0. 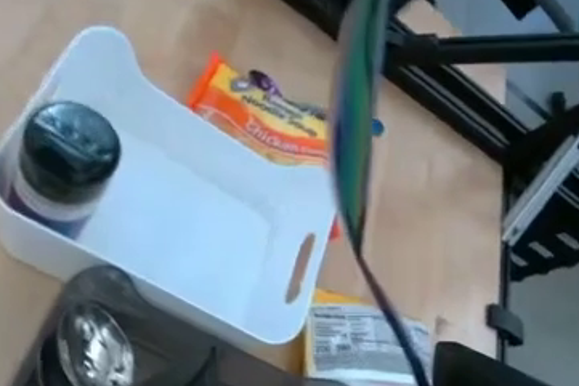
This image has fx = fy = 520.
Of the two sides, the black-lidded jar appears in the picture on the left.
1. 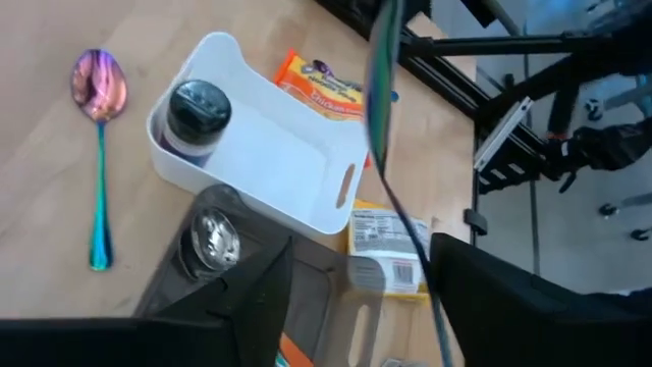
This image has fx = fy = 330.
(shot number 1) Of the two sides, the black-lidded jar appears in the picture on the left.
